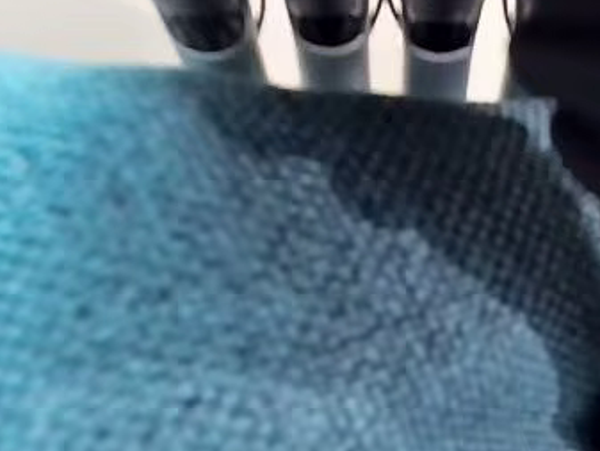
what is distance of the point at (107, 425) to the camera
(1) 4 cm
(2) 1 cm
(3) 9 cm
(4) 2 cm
(3)
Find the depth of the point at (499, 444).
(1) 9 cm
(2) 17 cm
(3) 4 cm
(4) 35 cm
(1)
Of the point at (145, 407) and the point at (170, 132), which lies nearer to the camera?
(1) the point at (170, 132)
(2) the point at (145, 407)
(2)
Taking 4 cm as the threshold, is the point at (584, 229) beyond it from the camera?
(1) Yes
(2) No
(1)
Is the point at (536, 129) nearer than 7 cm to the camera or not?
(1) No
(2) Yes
(1)
